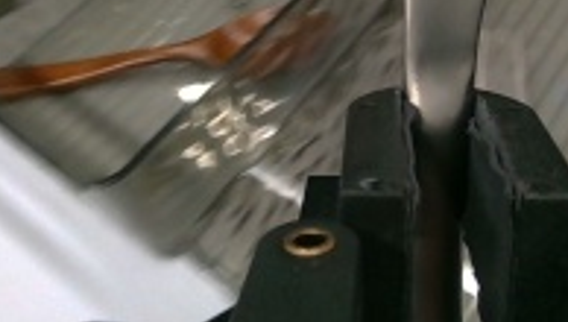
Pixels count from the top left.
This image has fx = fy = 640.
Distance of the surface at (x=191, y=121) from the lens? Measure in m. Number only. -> 0.229
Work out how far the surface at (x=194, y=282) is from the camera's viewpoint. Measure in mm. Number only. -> 279
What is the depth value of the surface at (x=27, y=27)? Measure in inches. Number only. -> 14.2
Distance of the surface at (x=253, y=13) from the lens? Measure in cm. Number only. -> 33.7
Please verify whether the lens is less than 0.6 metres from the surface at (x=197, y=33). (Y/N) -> Y
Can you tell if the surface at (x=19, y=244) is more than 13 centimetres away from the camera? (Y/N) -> Y
